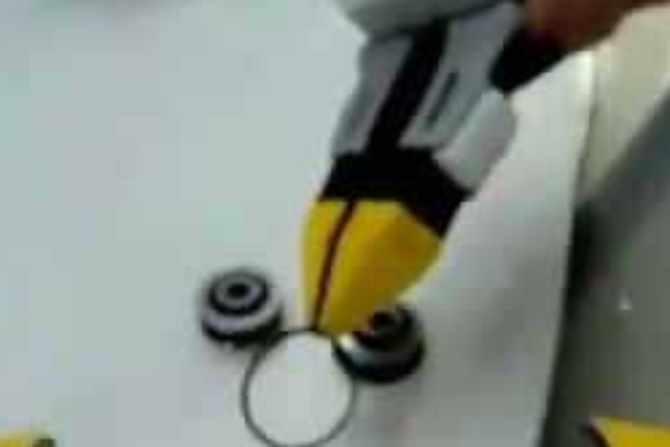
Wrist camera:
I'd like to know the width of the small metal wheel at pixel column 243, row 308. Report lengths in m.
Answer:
0.041 m.
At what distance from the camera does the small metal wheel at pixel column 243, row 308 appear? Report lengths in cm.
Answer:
25.8 cm.
